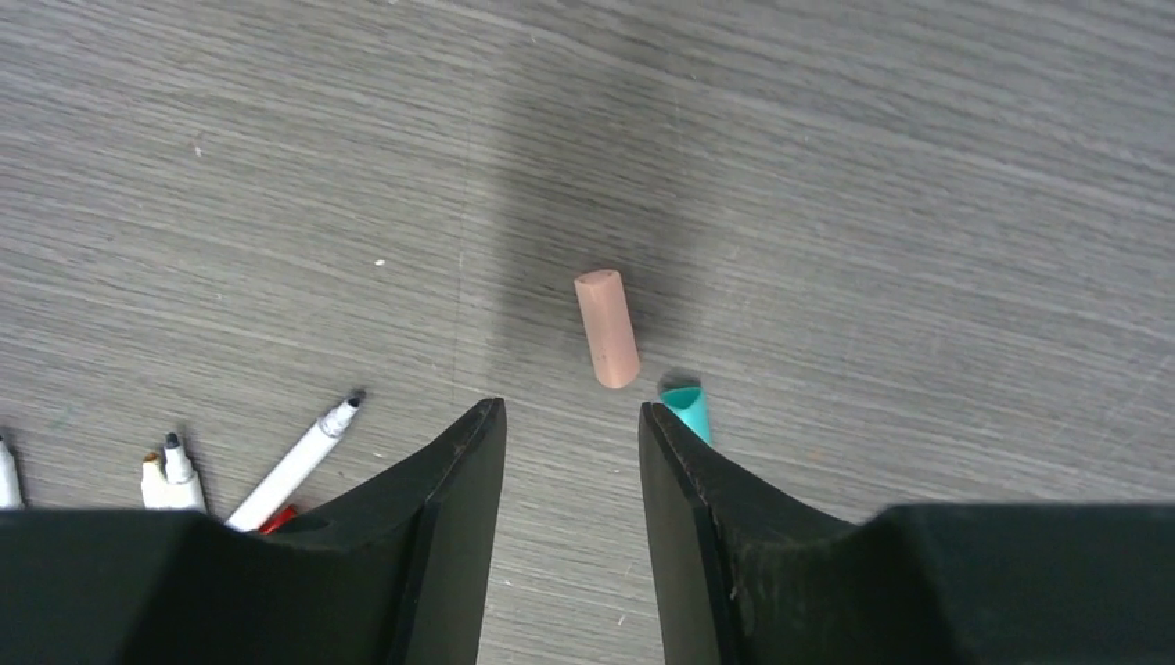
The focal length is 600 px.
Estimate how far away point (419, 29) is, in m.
0.140
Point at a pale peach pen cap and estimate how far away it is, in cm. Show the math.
Pixel: (597, 284)
Edges: (595, 270), (622, 386)
Apparent span = √((622 − 595)² + (386 − 270)²) = 119 px
True span ≈ 3.2 cm
Depth = focal length × true span / apparent span = 600 × 3.2 / 119 = 16.1 cm
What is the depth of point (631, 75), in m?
0.142
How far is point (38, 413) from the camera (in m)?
0.191
